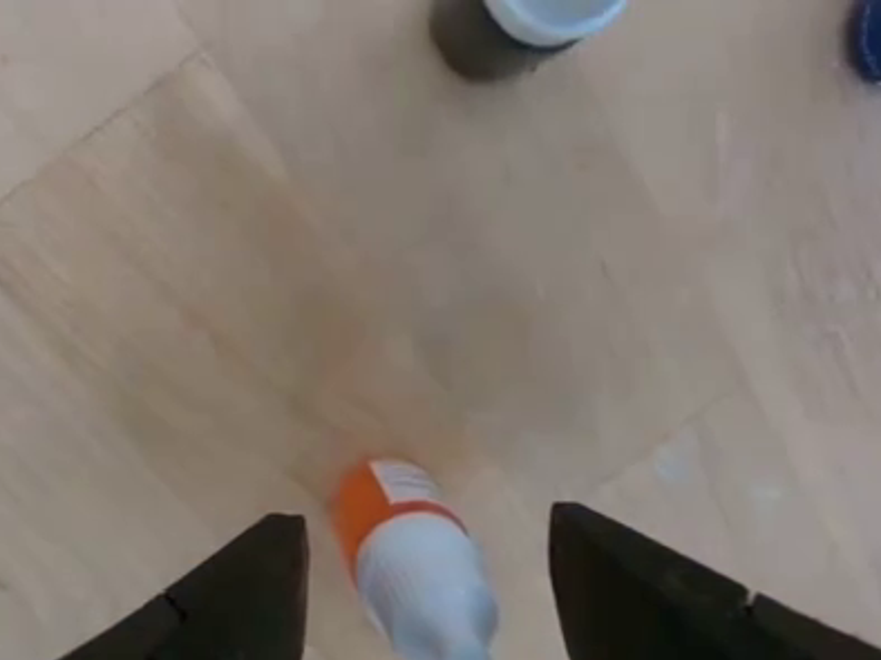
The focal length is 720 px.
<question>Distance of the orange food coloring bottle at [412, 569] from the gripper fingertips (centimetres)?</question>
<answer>1.6 cm</answer>
